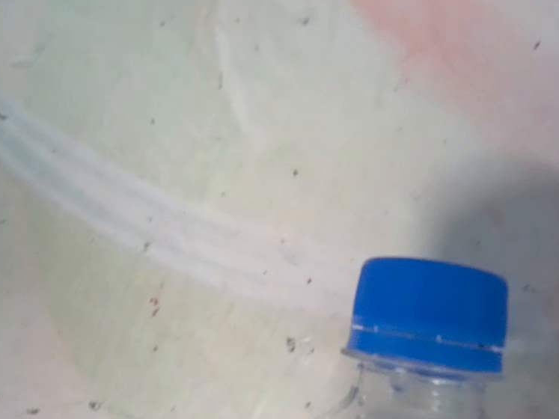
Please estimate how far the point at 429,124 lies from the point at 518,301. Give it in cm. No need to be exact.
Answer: Just about 5 cm.
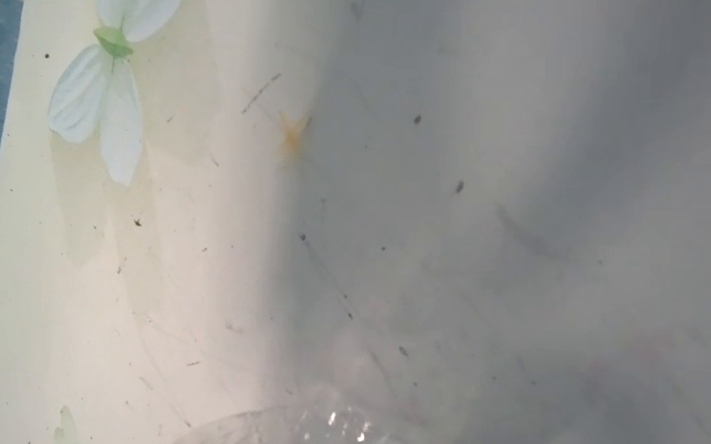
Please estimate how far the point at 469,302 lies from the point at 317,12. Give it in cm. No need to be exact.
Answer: Just about 8 cm.
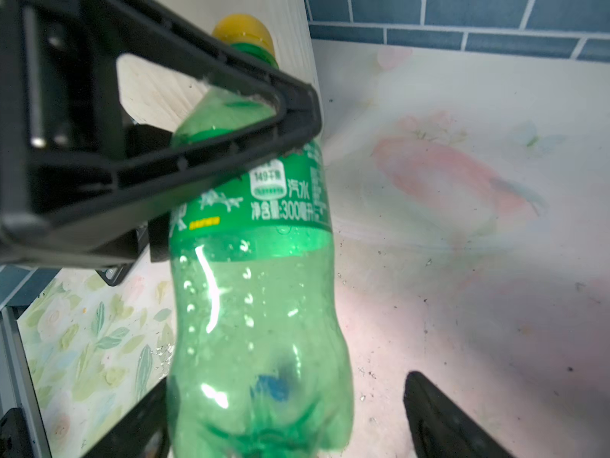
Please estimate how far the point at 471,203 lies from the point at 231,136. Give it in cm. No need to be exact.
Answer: Just about 28 cm.
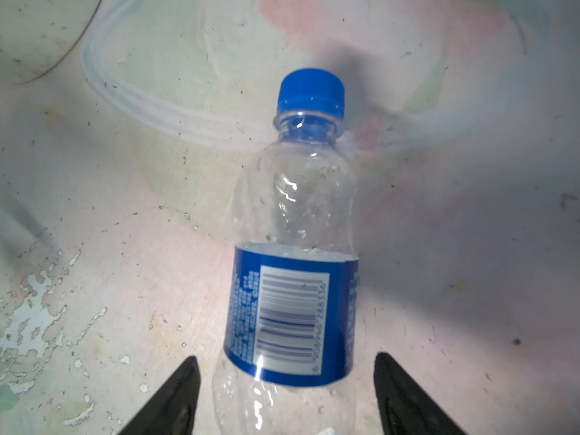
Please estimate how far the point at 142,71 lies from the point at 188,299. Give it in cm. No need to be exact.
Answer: Just about 15 cm.
